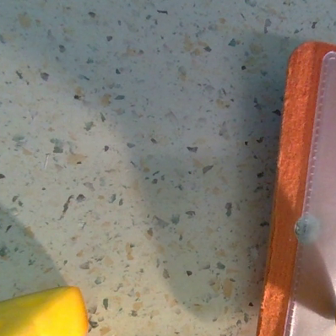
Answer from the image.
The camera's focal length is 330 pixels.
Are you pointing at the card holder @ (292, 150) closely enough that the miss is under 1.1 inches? no
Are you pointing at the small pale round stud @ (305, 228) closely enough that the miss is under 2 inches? yes
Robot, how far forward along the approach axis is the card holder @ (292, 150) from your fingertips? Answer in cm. Roughly 2.3 centimetres.
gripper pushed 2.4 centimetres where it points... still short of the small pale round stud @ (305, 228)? no
